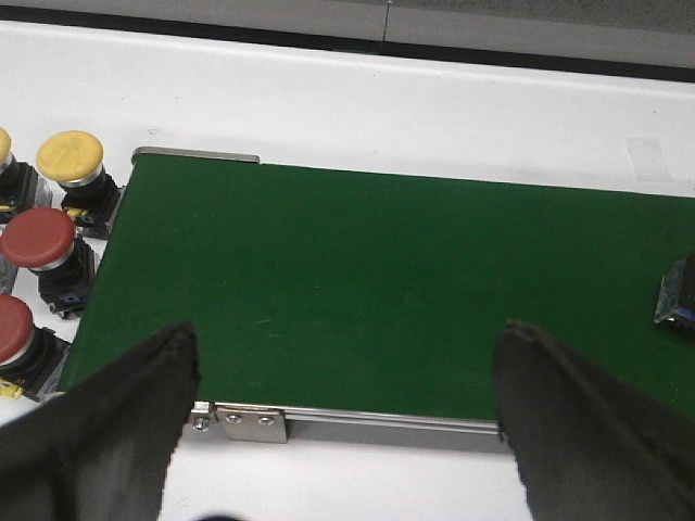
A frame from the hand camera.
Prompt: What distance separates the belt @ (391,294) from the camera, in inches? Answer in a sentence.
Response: I'd say 11.5 inches.

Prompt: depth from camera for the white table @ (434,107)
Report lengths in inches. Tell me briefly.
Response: 18.2 inches.

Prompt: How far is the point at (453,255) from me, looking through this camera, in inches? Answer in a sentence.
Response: I'd estimate 12.1 inches.

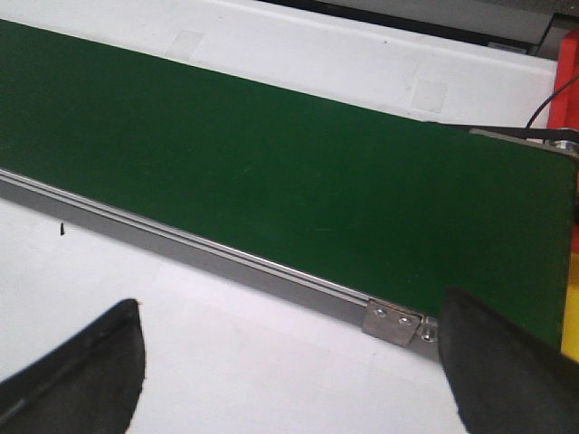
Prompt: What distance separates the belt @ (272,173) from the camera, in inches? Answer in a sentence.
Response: I'd say 13.0 inches.

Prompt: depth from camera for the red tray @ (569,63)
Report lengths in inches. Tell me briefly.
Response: 16.4 inches.

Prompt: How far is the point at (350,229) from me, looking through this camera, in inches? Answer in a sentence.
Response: I'd estimate 11.9 inches.

